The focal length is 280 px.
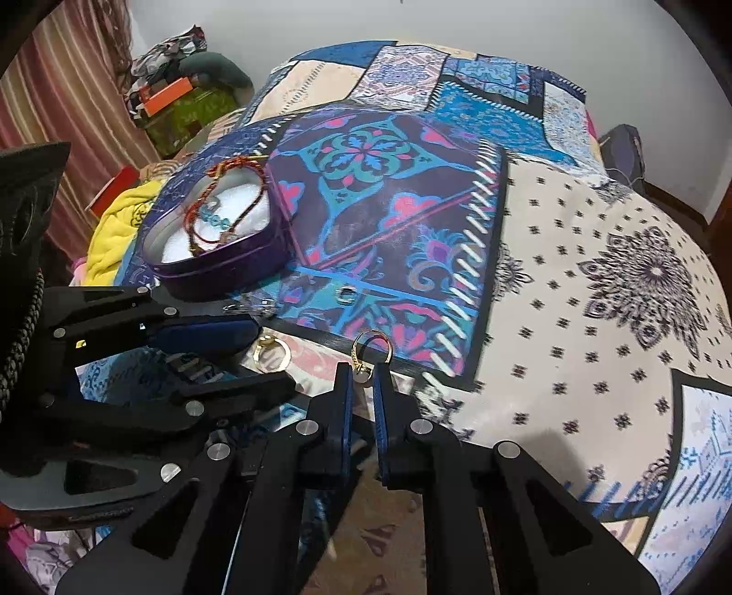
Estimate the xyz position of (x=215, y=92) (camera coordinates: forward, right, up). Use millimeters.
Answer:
(1168, -834, 1243)

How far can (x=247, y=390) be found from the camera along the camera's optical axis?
0.105m

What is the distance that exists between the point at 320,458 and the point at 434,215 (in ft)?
0.490

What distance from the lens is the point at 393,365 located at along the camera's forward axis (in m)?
0.130

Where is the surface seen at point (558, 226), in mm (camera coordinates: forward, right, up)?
(146, 133, 50)

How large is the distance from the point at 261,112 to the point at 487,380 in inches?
22.94

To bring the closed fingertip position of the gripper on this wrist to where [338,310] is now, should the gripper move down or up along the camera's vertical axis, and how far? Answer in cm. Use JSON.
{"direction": "up", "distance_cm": 3.3}

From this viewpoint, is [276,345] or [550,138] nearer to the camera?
[276,345]

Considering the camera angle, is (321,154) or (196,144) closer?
(321,154)

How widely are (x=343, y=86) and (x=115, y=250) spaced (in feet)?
1.847

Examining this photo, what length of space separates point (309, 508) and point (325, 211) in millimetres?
174

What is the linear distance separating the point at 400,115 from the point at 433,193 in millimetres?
127

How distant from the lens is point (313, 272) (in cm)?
16.8

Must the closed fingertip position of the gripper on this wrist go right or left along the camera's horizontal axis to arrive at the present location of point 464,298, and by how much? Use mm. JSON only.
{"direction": "right", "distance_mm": 57}

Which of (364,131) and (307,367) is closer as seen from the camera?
(307,367)

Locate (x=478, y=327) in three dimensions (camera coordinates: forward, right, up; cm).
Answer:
(13.6, 6.2, -1.3)

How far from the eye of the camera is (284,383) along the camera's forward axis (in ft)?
0.388

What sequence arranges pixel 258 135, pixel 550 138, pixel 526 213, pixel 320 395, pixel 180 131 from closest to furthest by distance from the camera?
pixel 320 395 → pixel 526 213 → pixel 258 135 → pixel 550 138 → pixel 180 131

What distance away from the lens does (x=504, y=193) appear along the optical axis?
0.162 metres

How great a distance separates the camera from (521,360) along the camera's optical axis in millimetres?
118

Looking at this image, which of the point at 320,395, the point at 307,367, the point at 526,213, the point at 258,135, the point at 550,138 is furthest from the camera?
the point at 550,138

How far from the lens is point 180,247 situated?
162 mm

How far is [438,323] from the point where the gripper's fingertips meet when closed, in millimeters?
49

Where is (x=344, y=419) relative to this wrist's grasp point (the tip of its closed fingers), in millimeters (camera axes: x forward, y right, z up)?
(-46, -5, 0)

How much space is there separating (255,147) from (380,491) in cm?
29.3

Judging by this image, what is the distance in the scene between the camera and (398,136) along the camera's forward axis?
20.3cm

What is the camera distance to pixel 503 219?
0.519ft
